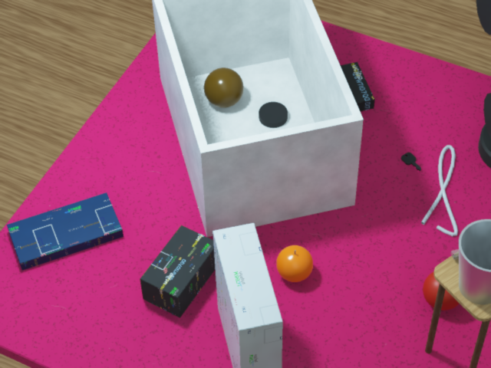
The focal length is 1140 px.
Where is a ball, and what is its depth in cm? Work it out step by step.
Position in the image: (223, 87)
Endpoints: (224, 67), (224, 107)
Apparent size = 107 - 67 = 40 px
Actual size ≈ 7.2 cm
Depth = focal length · actual size / apparent size = 1140 · 7.2 / 40 = 205.2 cm
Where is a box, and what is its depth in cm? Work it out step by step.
Position in the image: (179, 271)
Endpoints: (155, 304), (204, 236)
Apparent size = √((204 - 155)² + (304 - 236)²) = 84 px
Actual size ≈ 13.5 cm
Depth = focal length · actual size / apparent size = 1140 · 13.5 / 84 = 183.2 cm
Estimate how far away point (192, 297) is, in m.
1.825
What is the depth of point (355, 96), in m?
2.066
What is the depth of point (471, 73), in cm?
213.5
